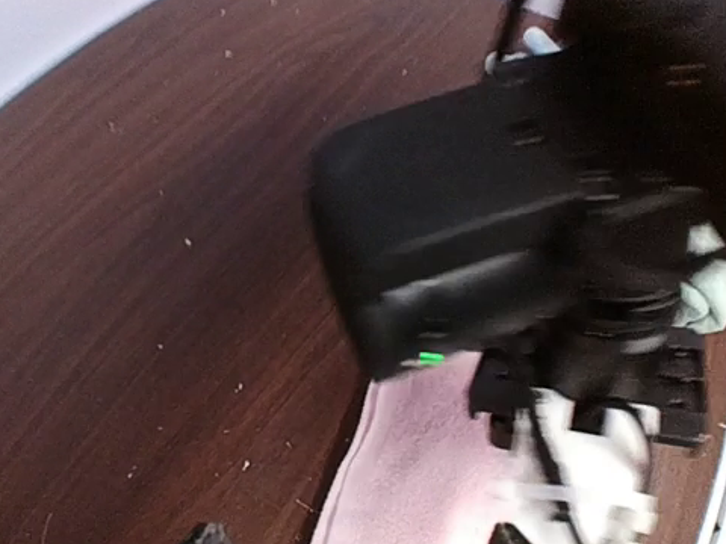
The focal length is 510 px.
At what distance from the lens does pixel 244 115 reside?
0.41 m

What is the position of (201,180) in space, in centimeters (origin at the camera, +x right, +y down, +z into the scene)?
(-12.2, -7.0, 37.0)

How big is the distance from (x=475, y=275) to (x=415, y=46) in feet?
1.49

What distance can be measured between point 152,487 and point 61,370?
9.8cm

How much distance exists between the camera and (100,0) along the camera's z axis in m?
0.47

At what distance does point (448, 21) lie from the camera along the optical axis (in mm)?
524

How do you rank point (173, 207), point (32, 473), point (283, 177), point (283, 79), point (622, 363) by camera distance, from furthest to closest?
1. point (283, 79)
2. point (283, 177)
3. point (173, 207)
4. point (32, 473)
5. point (622, 363)

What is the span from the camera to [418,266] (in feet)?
0.32

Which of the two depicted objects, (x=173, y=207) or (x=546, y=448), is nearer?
(x=546, y=448)

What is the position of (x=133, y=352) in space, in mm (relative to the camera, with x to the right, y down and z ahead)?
(-144, 50, 295)

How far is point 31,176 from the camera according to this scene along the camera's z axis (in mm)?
359

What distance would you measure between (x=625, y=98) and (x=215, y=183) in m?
0.32

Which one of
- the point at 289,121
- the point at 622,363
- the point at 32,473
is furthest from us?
the point at 289,121

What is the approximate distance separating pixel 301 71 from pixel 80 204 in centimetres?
23.1

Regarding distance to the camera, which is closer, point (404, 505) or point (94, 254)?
point (404, 505)

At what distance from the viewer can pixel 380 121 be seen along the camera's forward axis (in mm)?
107

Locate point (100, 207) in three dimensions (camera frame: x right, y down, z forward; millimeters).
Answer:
(-198, -50, 349)

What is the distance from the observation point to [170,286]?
1.056 ft

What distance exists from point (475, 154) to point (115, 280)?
29.4 cm

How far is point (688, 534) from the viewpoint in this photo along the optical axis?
265 mm

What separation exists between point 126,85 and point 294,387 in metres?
0.33

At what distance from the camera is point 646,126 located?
95 mm

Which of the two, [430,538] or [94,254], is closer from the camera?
[430,538]
